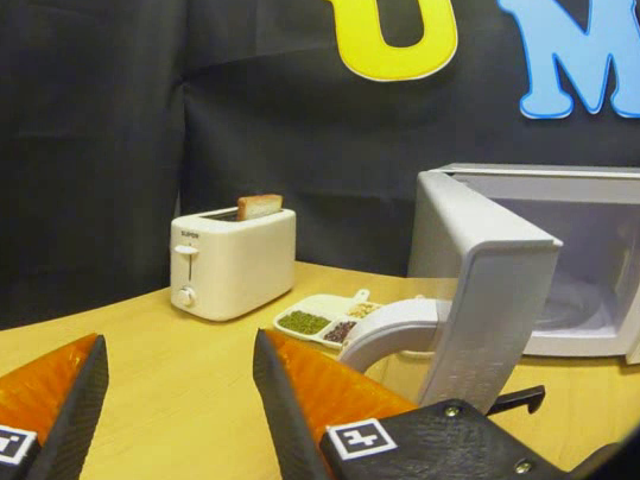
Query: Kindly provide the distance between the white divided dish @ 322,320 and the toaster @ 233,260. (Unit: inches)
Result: 6.4 inches.
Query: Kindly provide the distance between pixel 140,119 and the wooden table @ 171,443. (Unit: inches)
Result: 33.4 inches.
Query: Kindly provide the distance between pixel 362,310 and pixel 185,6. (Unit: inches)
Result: 40.2 inches.
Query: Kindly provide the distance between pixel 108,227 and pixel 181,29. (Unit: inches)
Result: 26.2 inches.
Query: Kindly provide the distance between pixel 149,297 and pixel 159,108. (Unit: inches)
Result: 23.2 inches.
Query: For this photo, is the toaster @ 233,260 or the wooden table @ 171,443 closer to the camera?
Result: The wooden table.
